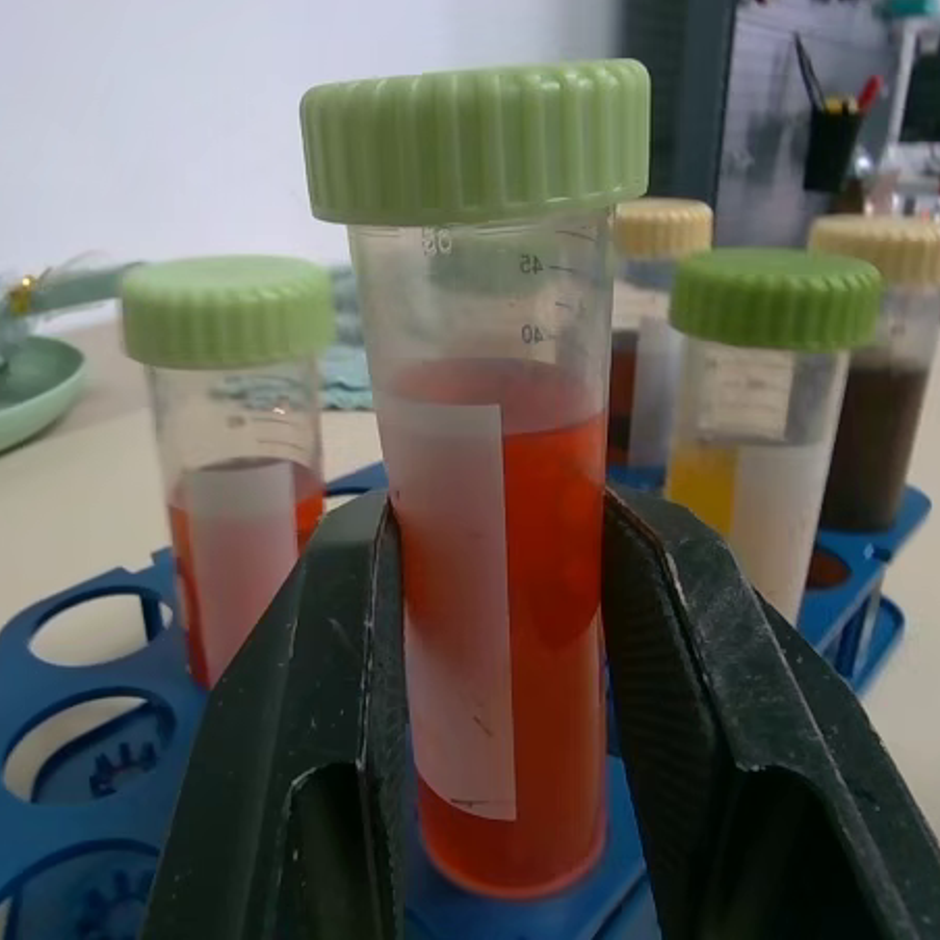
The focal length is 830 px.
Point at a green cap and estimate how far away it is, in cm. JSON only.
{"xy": [508, 140], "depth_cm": 7.0}
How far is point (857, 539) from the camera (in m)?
0.198
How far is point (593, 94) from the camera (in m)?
0.072
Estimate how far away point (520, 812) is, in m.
0.098
